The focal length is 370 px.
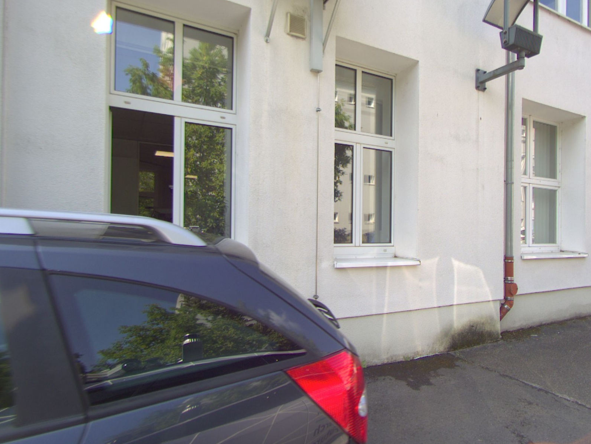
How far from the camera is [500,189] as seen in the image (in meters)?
4.96

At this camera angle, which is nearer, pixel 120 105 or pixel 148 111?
pixel 120 105

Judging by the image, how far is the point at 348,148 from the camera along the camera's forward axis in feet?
12.8

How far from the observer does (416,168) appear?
538 centimetres

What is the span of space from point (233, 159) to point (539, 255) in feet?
21.1

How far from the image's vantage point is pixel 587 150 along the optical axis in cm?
646

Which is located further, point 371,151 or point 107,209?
point 371,151

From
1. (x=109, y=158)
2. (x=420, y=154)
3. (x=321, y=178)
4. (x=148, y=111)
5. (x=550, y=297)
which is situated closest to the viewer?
(x=109, y=158)

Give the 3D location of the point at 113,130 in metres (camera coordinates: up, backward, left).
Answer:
(0.67, -2.87, 1.37)

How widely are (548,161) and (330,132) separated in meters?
5.44

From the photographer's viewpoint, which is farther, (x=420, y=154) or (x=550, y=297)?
(x=550, y=297)

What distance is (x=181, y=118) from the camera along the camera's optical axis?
10.4 feet

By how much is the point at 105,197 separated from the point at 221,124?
1.35 metres

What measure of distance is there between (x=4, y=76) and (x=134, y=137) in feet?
2.87

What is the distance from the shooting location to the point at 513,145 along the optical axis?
5.08 metres

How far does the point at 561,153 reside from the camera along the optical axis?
22.8ft

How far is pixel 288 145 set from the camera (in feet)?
14.8

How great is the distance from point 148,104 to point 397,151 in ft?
9.81

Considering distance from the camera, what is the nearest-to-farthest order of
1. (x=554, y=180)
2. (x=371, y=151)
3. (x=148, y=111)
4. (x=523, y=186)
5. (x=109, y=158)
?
(x=109, y=158) → (x=148, y=111) → (x=371, y=151) → (x=523, y=186) → (x=554, y=180)

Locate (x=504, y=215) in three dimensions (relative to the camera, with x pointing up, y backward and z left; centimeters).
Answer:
(8, -500, -295)

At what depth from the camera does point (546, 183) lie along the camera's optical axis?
6.30 metres

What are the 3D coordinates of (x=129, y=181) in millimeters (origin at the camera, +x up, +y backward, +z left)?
(302, -2927, 1276)

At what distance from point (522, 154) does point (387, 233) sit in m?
2.75
